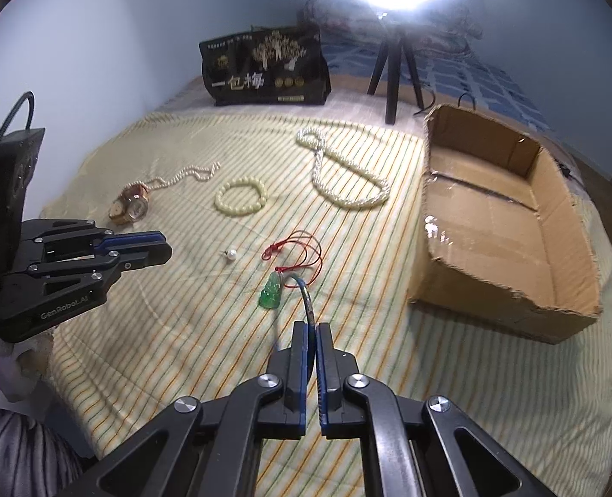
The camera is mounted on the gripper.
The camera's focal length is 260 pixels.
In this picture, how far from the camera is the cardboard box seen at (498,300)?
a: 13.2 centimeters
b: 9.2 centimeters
a
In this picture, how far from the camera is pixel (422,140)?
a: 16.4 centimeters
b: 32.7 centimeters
b
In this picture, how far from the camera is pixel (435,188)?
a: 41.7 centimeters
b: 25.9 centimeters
b
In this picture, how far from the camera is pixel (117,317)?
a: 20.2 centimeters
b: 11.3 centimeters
a
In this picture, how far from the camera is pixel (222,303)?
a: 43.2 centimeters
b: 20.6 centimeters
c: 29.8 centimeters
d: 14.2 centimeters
b
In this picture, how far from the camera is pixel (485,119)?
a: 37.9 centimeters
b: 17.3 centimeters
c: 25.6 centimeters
c
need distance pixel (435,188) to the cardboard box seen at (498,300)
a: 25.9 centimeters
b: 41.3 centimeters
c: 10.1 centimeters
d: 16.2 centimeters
d
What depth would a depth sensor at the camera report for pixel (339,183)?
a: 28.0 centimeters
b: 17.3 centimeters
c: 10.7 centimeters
a
